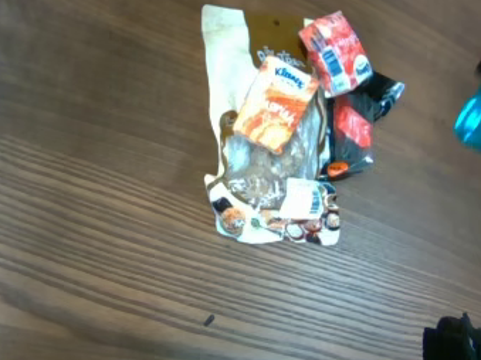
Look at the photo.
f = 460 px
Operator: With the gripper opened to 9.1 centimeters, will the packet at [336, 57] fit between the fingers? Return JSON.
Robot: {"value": true}
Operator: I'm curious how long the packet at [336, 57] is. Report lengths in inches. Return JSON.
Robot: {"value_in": 2.9}
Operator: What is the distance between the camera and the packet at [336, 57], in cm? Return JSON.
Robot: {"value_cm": 43.1}
